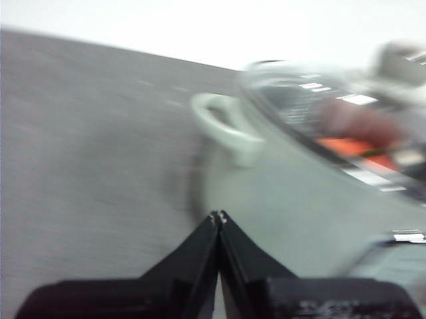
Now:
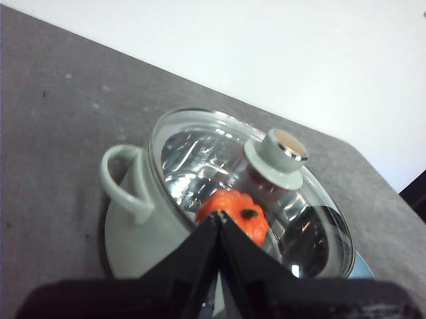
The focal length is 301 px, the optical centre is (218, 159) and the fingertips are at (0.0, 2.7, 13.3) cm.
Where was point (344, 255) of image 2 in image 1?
out of view
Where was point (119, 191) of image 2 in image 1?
[217, 124]
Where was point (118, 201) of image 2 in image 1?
[217, 137]
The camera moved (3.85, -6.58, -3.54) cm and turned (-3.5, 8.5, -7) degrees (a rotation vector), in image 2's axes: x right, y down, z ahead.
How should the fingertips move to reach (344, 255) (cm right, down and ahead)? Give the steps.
Match in image 1: out of view, so can't triangulate
Depth by eye ≈ 31.2 cm
Right of the camera ≈ 13.0 cm
Down from the camera ≈ 9.8 cm
Offset = (right, down, depth) - fingertips = (13.0, 9.8, 31.2) - (0.0, 2.7, 13.3) = (13.0, 7.1, 17.9) cm
Is that point where the fingertips would close? no
